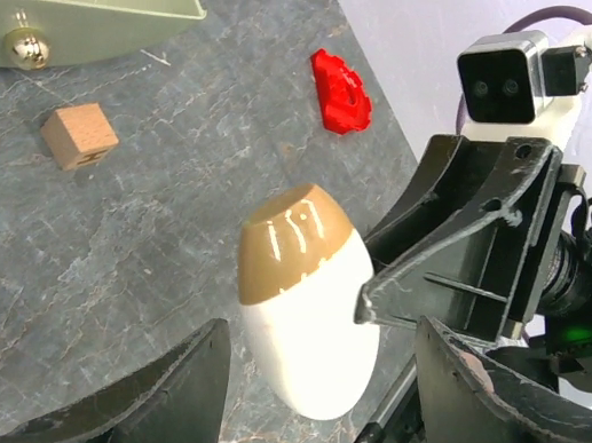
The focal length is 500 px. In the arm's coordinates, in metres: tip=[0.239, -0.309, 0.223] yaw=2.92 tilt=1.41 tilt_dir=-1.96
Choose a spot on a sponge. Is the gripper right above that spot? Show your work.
Sponge: pixel (306, 305)
Where the gripper would land: (62, 416)
Offset right in the image: about 0.014 m
Offset up in the image: about 0.019 m
Image right, in the arm's axes = (cos(yaw), sin(yaw)) = (cos(2.92), sin(2.92)) = (-0.976, 0.220)
Image up, in the arm's axes = (-sin(yaw), cos(yaw)) = (-0.220, -0.976)
Move = offset right * image right + offset up * image up = 0.014 * (-0.976, 0.220) + 0.019 * (-0.220, -0.976) = (-0.018, -0.015) m
Target = tip + move = (0.239, -0.309) + (-0.018, -0.015) = (0.221, -0.324) m
Length of the move = sqrt((-0.018)^2 + (-0.015)^2) = 0.023 m
Lined up (within 0.02 m)? 0.023 >= 0.02, so no
